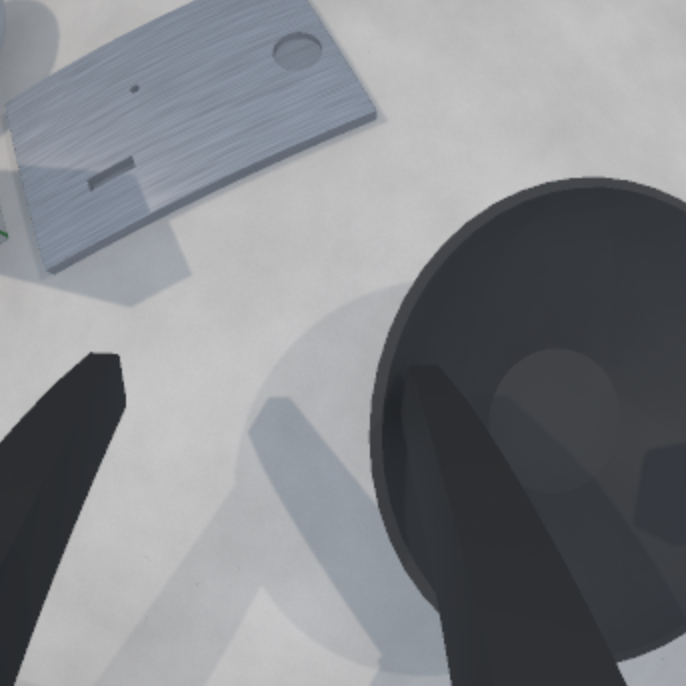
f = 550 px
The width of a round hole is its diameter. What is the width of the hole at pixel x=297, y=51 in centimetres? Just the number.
2
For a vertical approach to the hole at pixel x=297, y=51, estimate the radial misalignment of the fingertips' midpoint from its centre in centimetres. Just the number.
14
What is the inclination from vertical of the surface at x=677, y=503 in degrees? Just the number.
40
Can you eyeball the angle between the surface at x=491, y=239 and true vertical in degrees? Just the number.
25
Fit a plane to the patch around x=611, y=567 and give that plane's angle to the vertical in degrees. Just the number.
39
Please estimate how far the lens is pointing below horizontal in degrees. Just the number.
84
